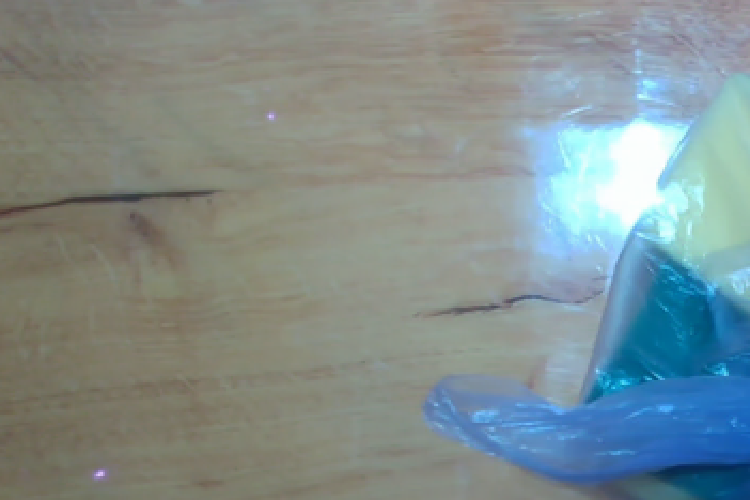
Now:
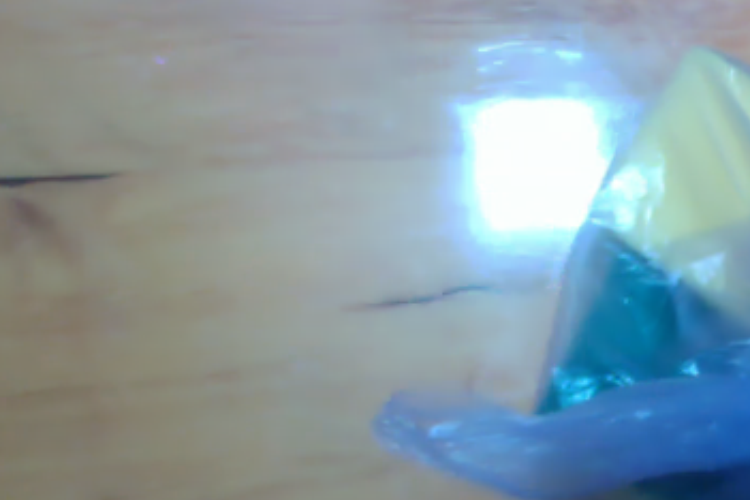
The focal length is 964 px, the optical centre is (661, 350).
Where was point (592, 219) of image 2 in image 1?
[637, 232]
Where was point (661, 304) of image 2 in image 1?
[699, 312]
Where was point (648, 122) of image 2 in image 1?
[691, 144]
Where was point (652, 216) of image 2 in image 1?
[692, 231]
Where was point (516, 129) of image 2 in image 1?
[576, 150]
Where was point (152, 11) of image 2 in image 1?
[255, 45]
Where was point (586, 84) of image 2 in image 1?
[641, 109]
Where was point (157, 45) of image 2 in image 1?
[258, 76]
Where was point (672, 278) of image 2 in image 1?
[710, 288]
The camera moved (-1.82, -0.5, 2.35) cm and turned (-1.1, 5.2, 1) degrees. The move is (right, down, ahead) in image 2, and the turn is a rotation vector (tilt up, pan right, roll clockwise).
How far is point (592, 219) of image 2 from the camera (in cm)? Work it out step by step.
Same point in image 1: (637, 232)
Lens distortion: small
With the camera's turn undone = (637, 232) rotated by (1.1, -5.2, -1) degrees = (547, 214)
Parallax in x = 547 − 592 = -45 px
Pixels from centre = 547 − 661 = -114 px
Depth = (focal length × move right − pixels from centre × move ahead) ÷ parallax = (964 × (-1.82) − (-114) × 2.35) ÷ (-45) = (-1754.48 − (-267.9)) ÷ (-45) = -1486.58 ÷ (-45) = 33.0 cm
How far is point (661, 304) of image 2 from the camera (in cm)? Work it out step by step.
Same point in image 1: (699, 312)
Lens distortion: small
With the camera's turn undone = (699, 312) rotated by (1.1, -5.2, -1) degrees = (611, 294)
Parallax in x = 611 − 661 = -50 px
Pixels from centre = 611 − 661 = -50 px
Depth = (focal length × move right − pixels from centre × move ahead) ÷ parallax = (964 × (-1.82) − (-50) × 2.35) ÷ (-50) = (-1754.48 − (-117.5)) ÷ (-50) = -1636.98 ÷ (-50) = 32.7 cm
